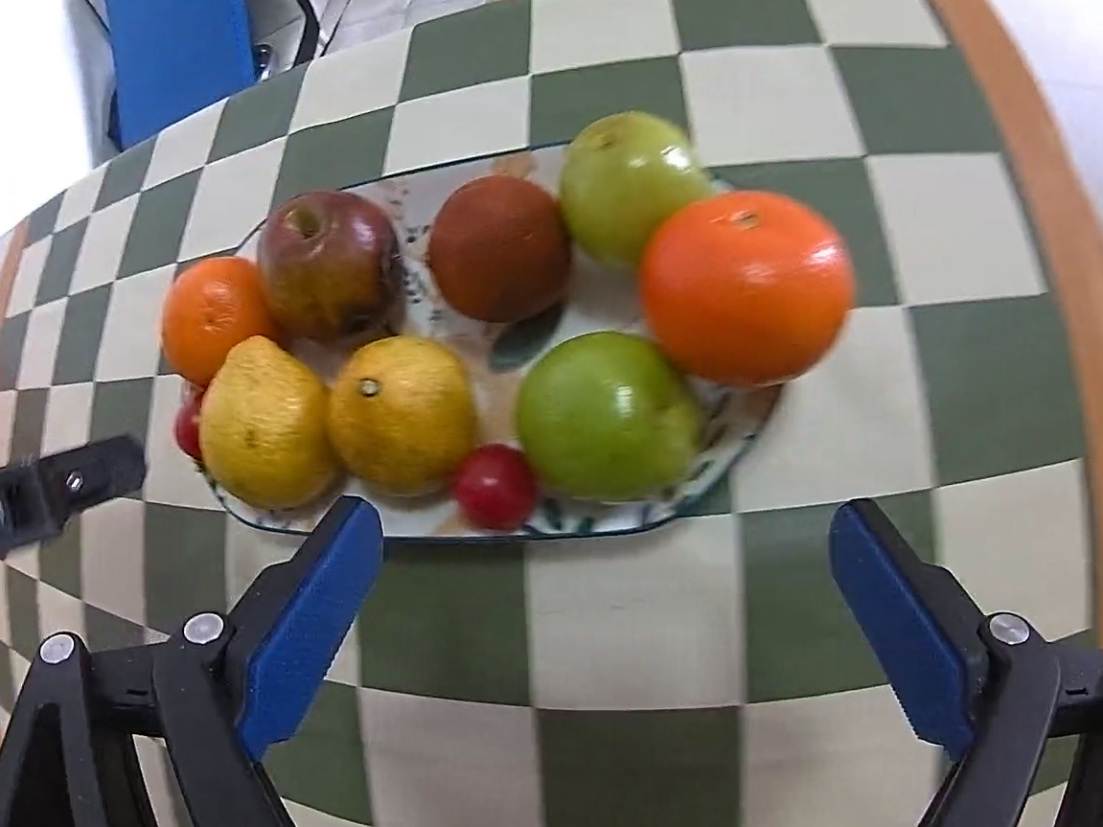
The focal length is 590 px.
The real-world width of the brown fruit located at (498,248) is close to 2.1 inches.
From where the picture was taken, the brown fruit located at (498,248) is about 7.9 inches away.
